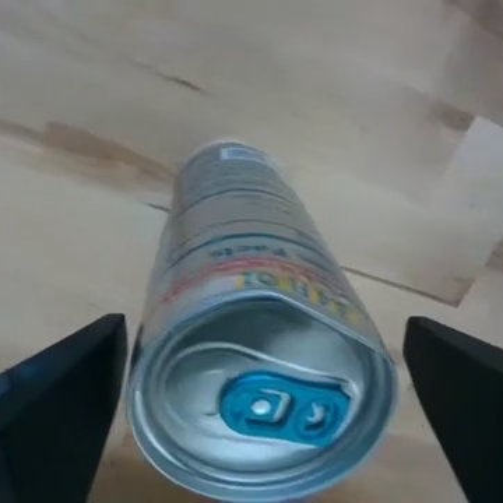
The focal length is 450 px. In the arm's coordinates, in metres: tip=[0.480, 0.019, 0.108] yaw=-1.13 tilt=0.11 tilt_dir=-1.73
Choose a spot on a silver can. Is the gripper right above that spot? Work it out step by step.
Silver can: at (260, 393)
Spot straight below the gripper: (268, 334)
Error right in the image ≈ -0.005 m
Error up in the image ≈ 0.000 m
Image right, in the arm's axes = (cos(yaw), sin(yaw)) = (cos(-1.13), sin(-1.13)) = (0.427, -0.904)
Image up, in the arm's axes = (-sin(yaw), cos(yaw)) = (0.904, 0.427)
Move = error right × image right + error up × image up = -0.005 × (0.427, -0.904) + 0.000 × (0.904, 0.427) = (-0.002, 0.005) m
Target = tip + move = (0.480, 0.019) + (-0.002, 0.005) = (0.478, 0.024) m
Distance to move = √((-0.002)² + 0.005²) = 0.005 m
Lined up (within 0.02 m)? 0.005 < 0.02, so yes
